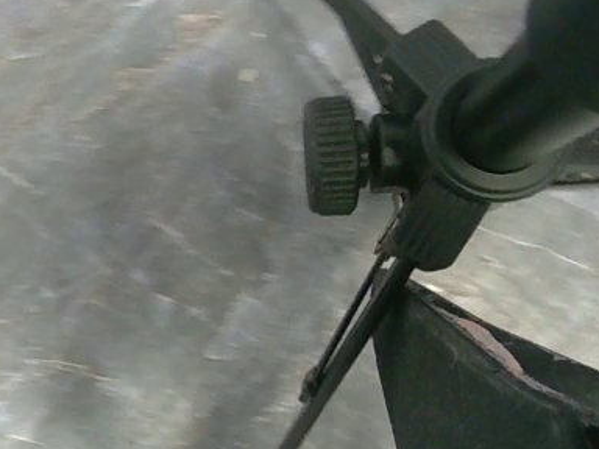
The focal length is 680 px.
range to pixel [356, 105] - 0.185 meters
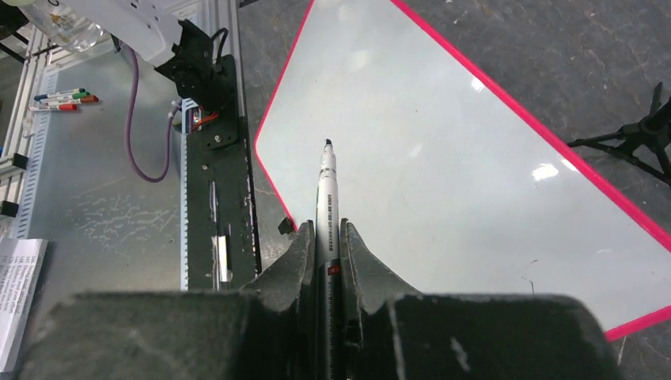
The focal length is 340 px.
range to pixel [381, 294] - 0.075 meters
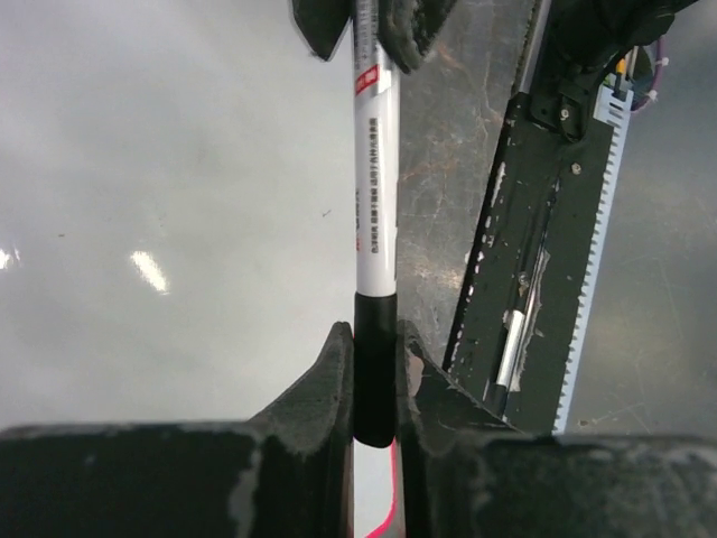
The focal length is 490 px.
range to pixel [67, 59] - 0.207 meters
